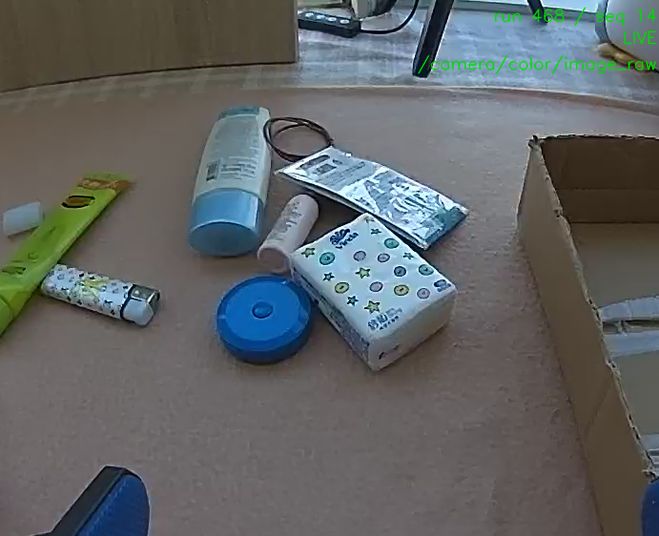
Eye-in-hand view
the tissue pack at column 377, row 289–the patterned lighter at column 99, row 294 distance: 6 inches
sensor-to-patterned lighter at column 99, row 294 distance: 13 inches
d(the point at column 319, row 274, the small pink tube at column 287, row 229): 2 inches
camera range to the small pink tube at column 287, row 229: 13 inches
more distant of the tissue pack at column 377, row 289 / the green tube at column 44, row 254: the green tube
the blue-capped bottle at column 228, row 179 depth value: 14 inches
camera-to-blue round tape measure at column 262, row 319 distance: 12 inches
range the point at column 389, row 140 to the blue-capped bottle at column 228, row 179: 5 inches
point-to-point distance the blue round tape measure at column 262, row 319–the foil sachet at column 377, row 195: 4 inches
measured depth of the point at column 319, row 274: 12 inches
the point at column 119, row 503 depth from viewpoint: 4 inches
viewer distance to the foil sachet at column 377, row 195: 14 inches
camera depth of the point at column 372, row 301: 11 inches
